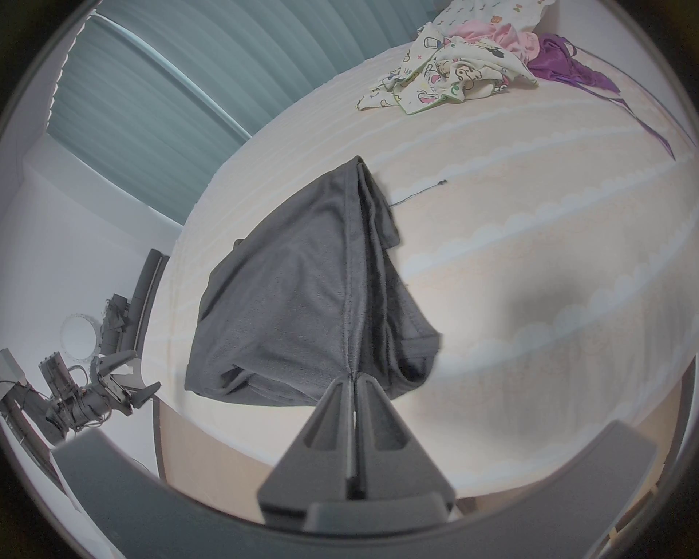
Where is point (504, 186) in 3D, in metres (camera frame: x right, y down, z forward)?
(0.130, -0.078, 0.120)

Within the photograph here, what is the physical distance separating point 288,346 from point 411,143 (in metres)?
0.257

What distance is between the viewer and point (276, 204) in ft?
0.963

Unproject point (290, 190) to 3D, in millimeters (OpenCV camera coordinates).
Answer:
(-97, -147, 287)

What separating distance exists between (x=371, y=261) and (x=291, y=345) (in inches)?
3.59

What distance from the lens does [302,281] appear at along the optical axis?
162mm

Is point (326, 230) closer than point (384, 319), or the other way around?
point (384, 319)

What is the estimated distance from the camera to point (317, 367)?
0.409 feet

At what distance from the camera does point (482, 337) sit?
97 mm

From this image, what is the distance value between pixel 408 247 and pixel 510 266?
76mm

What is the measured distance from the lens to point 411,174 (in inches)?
6.80

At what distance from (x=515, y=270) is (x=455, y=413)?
98 millimetres

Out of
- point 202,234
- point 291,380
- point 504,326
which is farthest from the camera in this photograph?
point 202,234

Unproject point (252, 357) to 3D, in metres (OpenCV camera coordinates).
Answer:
(-0.084, 0.068, 0.147)

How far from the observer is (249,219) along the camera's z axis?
33.0 centimetres

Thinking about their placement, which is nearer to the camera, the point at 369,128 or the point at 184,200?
the point at 369,128

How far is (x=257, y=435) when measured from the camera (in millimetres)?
144

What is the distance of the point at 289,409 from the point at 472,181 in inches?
9.95

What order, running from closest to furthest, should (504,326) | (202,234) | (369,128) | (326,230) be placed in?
(504,326)
(326,230)
(369,128)
(202,234)

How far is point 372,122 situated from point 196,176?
207.2cm

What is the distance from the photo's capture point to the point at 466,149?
0.150m

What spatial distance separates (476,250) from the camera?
118 millimetres

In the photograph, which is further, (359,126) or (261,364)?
(359,126)
